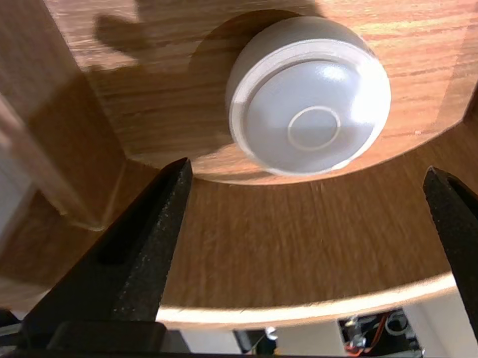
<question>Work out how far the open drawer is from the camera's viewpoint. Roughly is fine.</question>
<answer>Approximately 23 cm</answer>
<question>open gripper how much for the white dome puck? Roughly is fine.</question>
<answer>Approximately 8 cm</answer>
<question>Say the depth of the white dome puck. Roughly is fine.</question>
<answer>Approximately 15 cm</answer>
